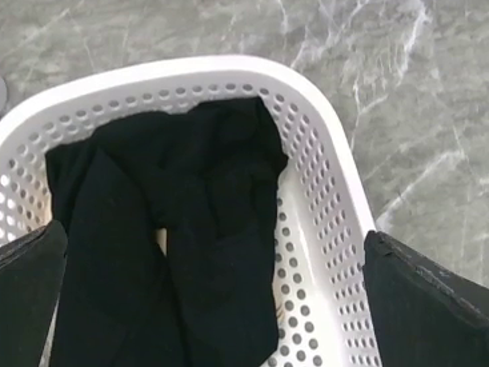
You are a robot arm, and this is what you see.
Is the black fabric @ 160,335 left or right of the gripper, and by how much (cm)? 4cm to the left, approximately.
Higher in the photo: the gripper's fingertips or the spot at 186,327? In the photo, the gripper's fingertips appear higher than the spot at 186,327.
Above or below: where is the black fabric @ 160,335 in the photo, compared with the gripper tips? In the photo, the black fabric @ 160,335 is below the gripper tips.
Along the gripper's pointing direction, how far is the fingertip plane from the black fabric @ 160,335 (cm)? 6cm more.
